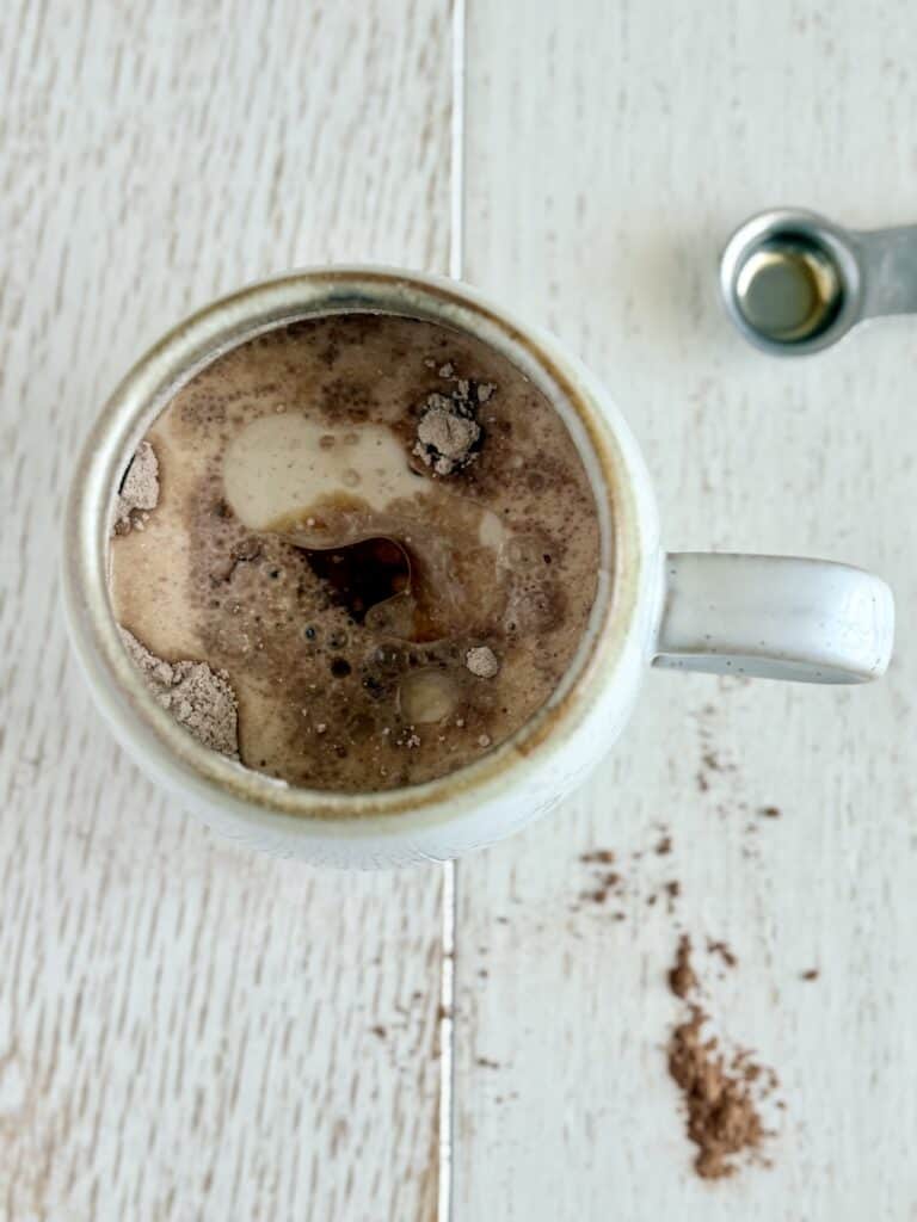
Looking at this photo, is the mug handle or the surface at (584,837) farther from where the picture was taken?
surface at (584,837)
Can you measure the brown frothy liquid located at (364,549) to the cocoa powder pile located at (714,1084), in millimeters? Digits only.
120
Is the gap between the camera and the surface at (628,1031) smaller than 600 mm?
yes
So which is further, the cocoa powder pile located at (714,1084) or the speckled glaze mug located at (602,664)?
cocoa powder pile
What's the camera depth reading for the brown frothy liquid, in millimeters? Digits only.
375
